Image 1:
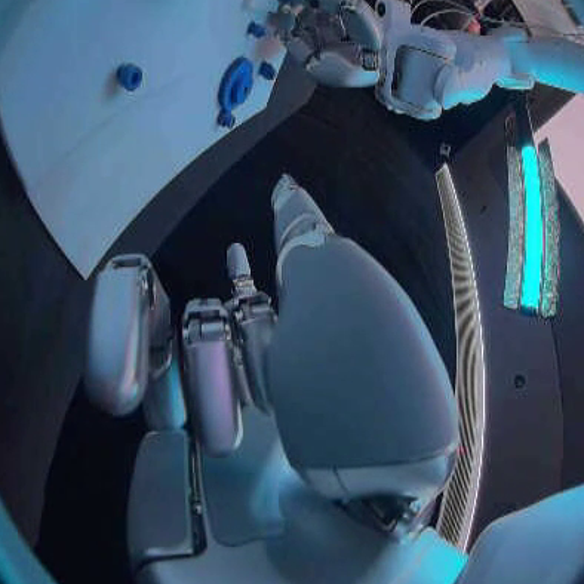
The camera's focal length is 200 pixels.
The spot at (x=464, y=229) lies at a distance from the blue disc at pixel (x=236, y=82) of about 2.29 m.
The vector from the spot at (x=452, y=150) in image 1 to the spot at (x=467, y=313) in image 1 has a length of 2.08 m.
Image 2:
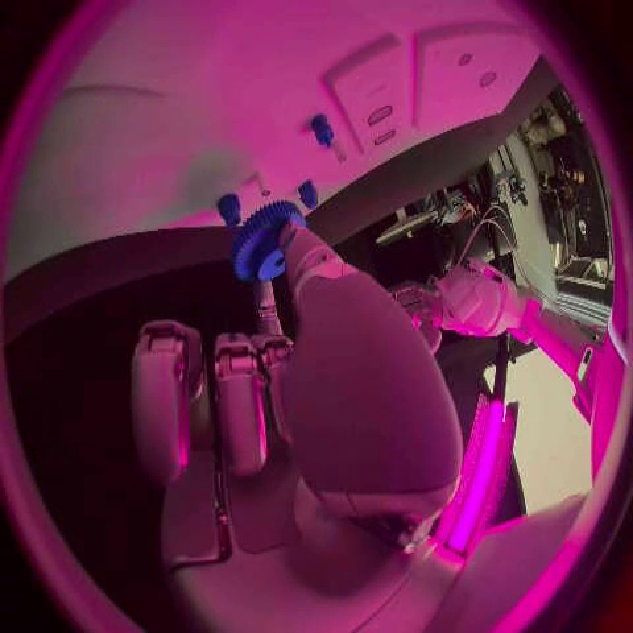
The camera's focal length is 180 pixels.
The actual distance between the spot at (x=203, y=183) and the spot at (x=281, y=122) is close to 0.07 m.
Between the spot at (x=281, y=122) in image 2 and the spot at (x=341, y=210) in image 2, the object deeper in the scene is the spot at (x=341, y=210) in image 2.
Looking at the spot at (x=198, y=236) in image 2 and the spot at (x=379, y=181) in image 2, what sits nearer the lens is the spot at (x=198, y=236) in image 2.
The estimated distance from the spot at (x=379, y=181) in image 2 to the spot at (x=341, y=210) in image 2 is 0.10 m.
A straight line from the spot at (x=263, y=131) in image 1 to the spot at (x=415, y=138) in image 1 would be 2.89 m long.
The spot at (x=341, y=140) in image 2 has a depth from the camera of 0.14 m.
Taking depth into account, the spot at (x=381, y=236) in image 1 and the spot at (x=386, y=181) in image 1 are 0.52 m apart.
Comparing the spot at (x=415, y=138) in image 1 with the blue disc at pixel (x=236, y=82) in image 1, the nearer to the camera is the blue disc at pixel (x=236, y=82) in image 1.
